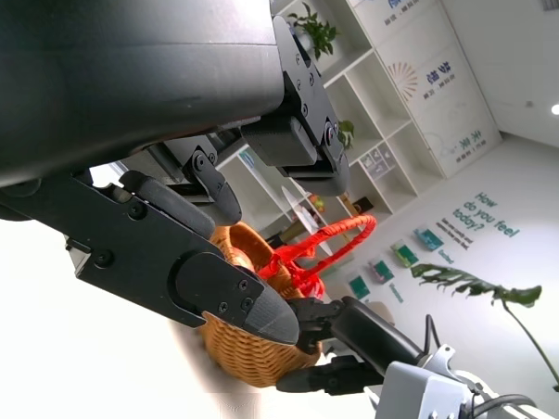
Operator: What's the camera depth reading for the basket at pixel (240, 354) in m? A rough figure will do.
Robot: 0.3
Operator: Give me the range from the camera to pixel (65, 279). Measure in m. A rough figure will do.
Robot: 0.3
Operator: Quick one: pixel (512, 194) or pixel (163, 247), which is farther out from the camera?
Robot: pixel (512, 194)
